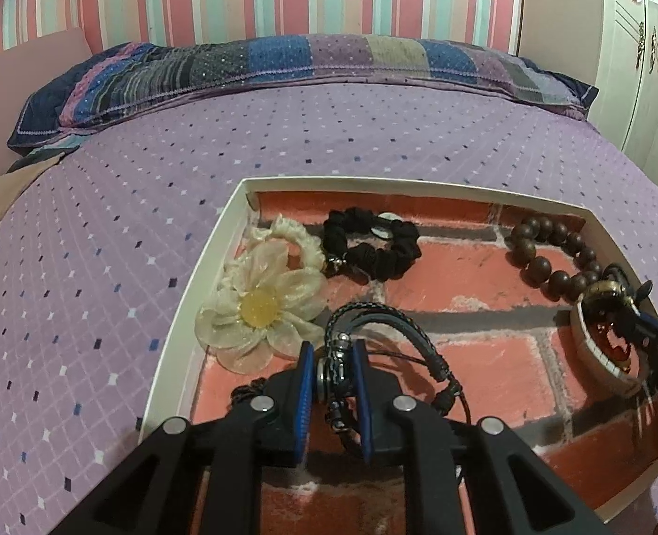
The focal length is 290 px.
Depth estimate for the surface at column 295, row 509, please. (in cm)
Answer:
9 centimetres.
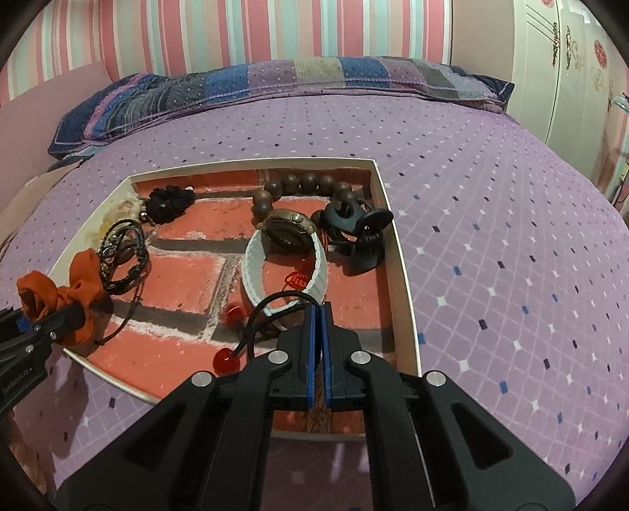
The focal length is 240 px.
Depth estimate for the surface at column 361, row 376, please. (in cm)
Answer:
7 centimetres.
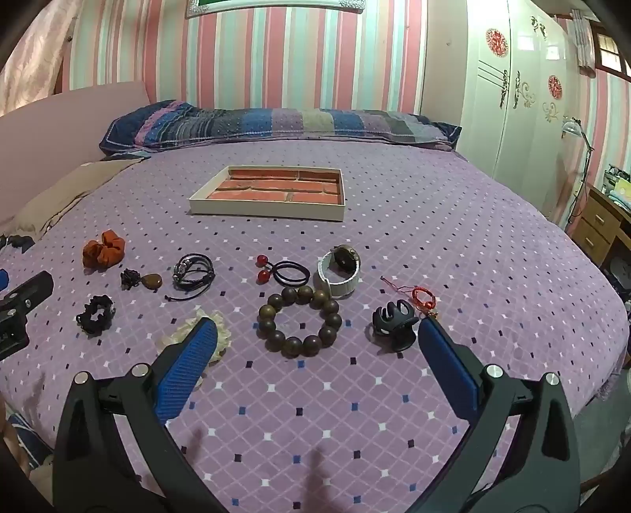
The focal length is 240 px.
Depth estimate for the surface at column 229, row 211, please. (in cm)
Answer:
47 centimetres.
